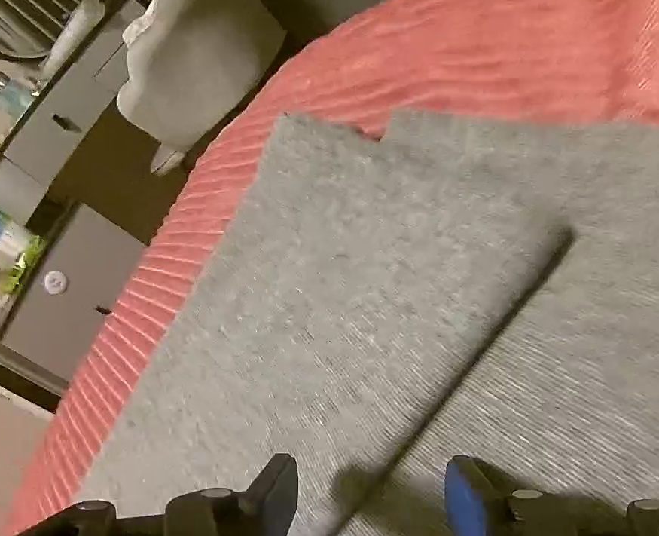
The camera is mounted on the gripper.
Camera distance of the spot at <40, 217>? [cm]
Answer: about 138.9 centimeters
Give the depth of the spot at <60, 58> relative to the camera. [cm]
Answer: about 131.3 centimeters
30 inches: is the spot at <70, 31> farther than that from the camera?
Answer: yep
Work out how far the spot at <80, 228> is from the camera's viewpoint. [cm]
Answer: about 130.9 centimeters
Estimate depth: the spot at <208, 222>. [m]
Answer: about 0.395 meters
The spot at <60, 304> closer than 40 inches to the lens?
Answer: nope
